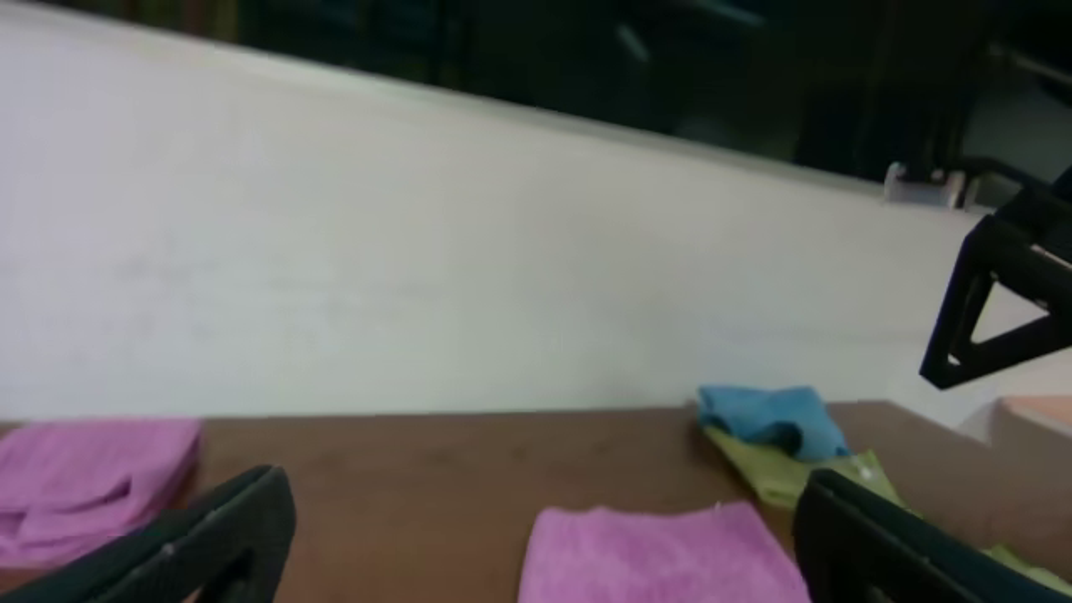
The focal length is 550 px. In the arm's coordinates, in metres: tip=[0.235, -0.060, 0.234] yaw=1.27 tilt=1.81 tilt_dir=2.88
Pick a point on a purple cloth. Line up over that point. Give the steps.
Purple cloth: at (91, 471)
Going straight down, the gripper lands: below the image
Error right in the image ≈ -0.294 m
Error up in the image ≈ 0.269 m
Image right, in the arm's axes = (cos(yaw), sin(yaw)) = (cos(1.27), sin(1.27)) = (0.296, 0.955)
Image up, in the arm's axes = (-sin(yaw), cos(yaw)) = (-0.955, 0.296)
Move = error right × image right + error up × image up = -0.294 × (0.296, 0.955) + 0.269 × (-0.955, 0.296) = (-0.344, -0.201) m
Goal = tip + move = (0.235, -0.060) + (-0.344, -0.201) = (-0.109, -0.261) m
Length of the move = √((-0.344)² + (-0.201)²) = 0.398 m
Lined up already (within 0.02 m)? 0.398 ≥ 0.02, so no
